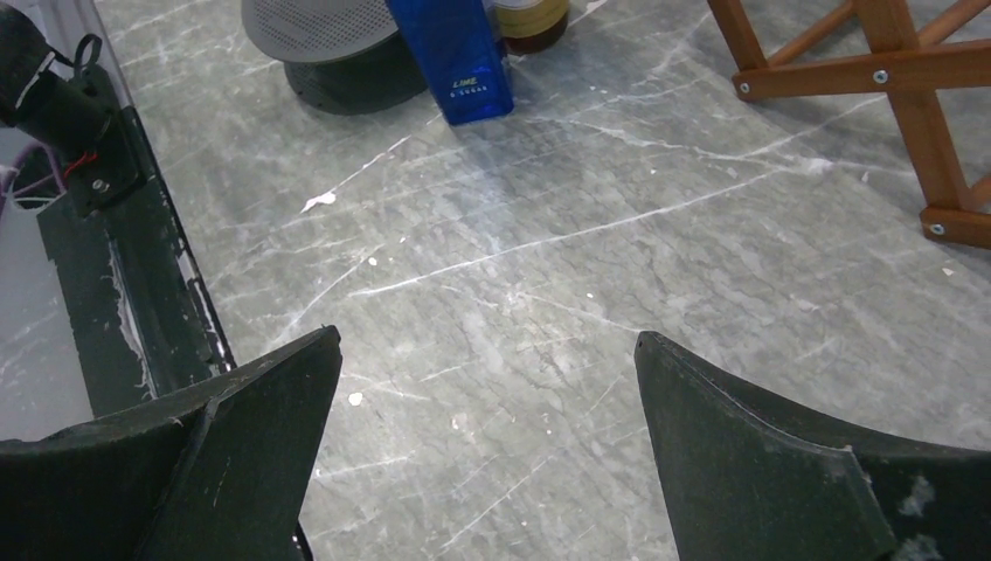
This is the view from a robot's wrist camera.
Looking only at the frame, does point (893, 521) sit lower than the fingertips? yes
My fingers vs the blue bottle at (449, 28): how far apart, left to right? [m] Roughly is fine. 0.03 metres to the left
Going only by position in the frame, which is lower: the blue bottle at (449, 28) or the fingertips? the fingertips
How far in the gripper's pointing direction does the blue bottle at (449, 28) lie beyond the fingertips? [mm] 268 millimetres
